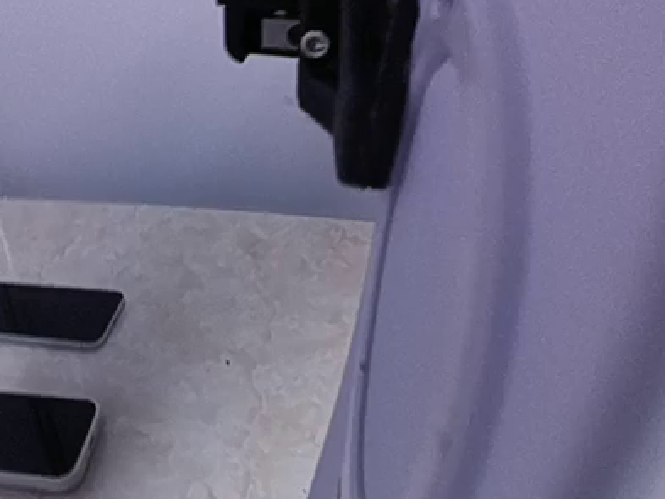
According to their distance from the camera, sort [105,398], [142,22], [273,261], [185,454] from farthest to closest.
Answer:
[142,22] > [273,261] > [105,398] > [185,454]

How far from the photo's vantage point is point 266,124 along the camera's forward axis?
0.67 m

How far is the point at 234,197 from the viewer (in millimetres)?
721

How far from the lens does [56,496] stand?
317mm

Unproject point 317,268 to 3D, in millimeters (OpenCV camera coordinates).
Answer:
(-14, 17, 543)

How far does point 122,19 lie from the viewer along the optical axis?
2.036 feet

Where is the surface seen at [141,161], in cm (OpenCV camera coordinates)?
(-23.5, -11.2, 71.1)

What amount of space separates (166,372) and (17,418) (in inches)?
4.49

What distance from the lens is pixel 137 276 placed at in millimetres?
525

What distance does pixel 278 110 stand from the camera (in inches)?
25.96

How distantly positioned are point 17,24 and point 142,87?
18.9cm

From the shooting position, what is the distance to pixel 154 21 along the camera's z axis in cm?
62.0

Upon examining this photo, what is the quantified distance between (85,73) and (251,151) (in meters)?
0.23

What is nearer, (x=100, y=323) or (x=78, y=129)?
(x=100, y=323)

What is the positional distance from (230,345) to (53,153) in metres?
0.45

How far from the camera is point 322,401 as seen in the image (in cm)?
39.9

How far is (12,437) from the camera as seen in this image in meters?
0.34

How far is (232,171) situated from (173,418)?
1.257ft

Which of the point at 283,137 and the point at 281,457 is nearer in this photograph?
the point at 281,457

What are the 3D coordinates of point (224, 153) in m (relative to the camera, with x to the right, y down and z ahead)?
(-0.126, -0.115, 0.692)

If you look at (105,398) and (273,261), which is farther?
(273,261)

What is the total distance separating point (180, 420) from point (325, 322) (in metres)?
0.15

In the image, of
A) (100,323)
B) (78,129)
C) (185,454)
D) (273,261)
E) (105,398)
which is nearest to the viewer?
(185,454)
